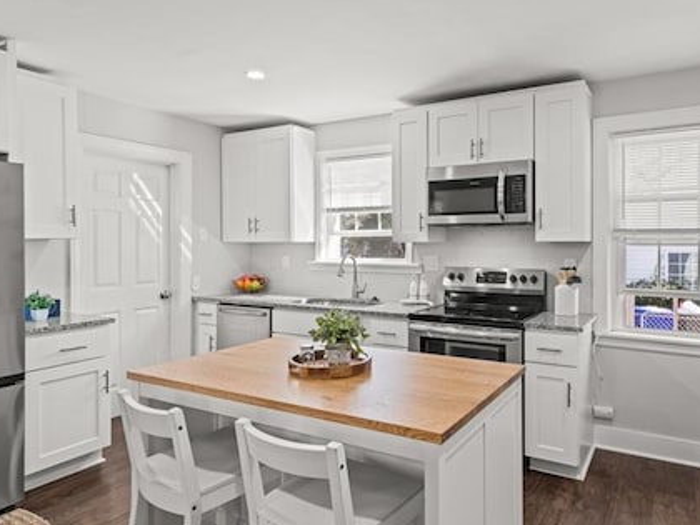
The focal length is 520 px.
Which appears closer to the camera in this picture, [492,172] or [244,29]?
[244,29]

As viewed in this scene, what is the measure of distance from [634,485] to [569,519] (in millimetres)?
632

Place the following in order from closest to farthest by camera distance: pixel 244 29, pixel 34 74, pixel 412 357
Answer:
pixel 412 357 < pixel 244 29 < pixel 34 74

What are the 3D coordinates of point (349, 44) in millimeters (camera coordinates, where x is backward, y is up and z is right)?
(-2920, 1242, 7)

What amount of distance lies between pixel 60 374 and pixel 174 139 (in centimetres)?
223

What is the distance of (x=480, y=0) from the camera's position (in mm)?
2337

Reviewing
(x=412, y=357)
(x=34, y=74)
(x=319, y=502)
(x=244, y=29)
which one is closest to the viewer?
(x=319, y=502)

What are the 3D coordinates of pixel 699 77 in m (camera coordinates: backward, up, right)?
(-3.08, 1.20, 2.26)

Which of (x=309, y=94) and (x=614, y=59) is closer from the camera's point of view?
(x=614, y=59)

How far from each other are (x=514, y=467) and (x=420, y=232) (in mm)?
2211

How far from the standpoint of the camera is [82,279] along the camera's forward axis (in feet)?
13.4

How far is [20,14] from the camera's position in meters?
2.72

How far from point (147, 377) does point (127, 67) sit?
2.24 metres

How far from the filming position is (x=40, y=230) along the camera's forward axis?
339 centimetres

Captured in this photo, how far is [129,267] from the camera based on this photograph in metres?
4.42

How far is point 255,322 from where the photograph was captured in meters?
4.44

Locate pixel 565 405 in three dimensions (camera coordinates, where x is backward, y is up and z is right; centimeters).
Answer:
(-301, -87, 131)

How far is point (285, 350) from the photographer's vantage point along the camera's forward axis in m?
2.54

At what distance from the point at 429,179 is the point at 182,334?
2.60 meters

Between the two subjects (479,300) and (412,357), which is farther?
(479,300)

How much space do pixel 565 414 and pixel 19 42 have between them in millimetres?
3823

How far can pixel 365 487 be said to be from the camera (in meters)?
1.73

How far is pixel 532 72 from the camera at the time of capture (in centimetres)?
326
